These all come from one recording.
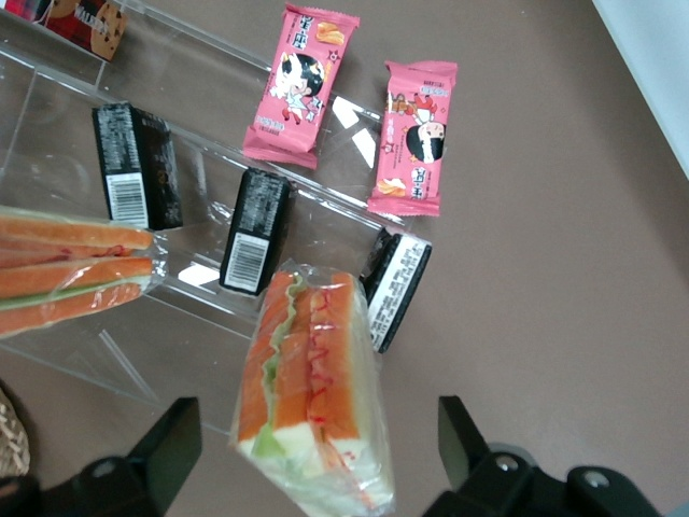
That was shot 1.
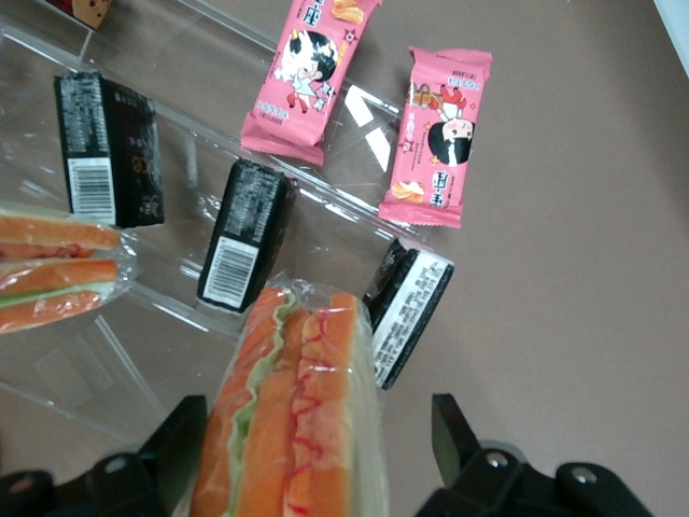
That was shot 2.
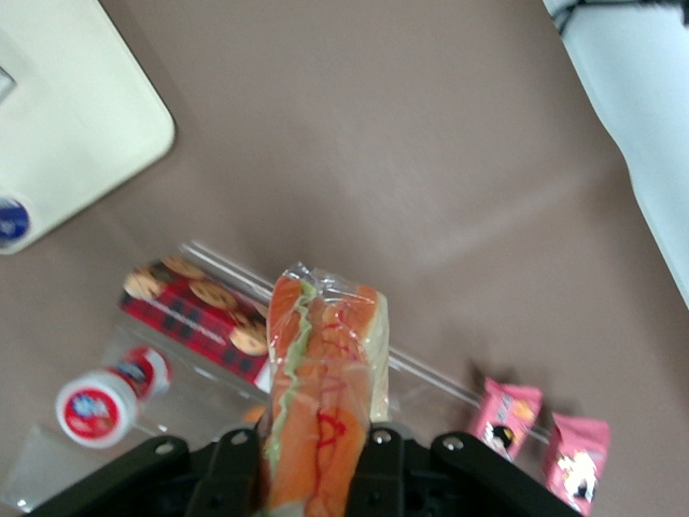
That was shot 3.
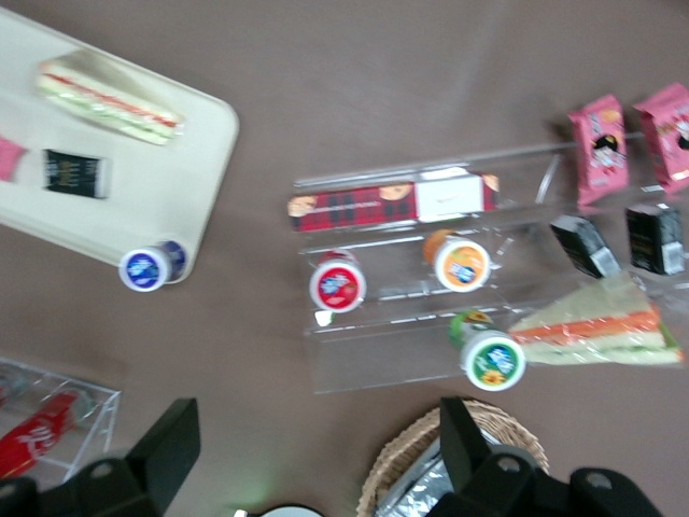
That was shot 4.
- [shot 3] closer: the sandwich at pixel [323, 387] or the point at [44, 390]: the sandwich at pixel [323, 387]
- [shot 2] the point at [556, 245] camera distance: 0.351 meters
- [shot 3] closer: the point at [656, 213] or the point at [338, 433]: the point at [338, 433]
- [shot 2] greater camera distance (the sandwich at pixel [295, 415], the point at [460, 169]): the point at [460, 169]
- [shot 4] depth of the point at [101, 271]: 0.593 meters
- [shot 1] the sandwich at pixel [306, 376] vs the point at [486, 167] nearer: the sandwich at pixel [306, 376]
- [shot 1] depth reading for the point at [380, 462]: 0.156 meters
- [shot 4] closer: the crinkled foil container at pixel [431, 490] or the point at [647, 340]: the point at [647, 340]
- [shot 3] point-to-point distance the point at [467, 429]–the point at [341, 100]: 0.407 meters
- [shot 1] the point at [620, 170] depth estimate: 0.392 meters
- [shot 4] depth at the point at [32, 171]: 0.561 meters
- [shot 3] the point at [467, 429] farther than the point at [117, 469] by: 0.398 meters
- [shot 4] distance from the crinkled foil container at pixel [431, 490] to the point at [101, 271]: 0.565 meters
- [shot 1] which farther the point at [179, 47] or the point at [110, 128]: the point at [179, 47]
